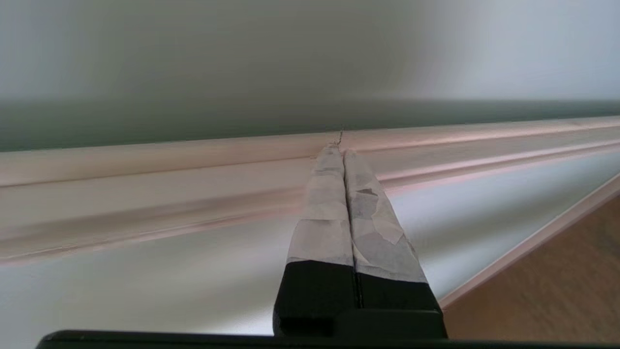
(1) Please identify which of point (529,314) and point (594,315) is nearest the camera. Answer in a sentence.
Solution: The nearer one is point (594,315).
(2) Report the depth value at point (571,265). Tell me briefly.
Solution: Around 21.2 inches.
(3) Say the depth of point (537,327). Tell me briefly.
Solution: Roughly 23.5 inches from the viewpoint.
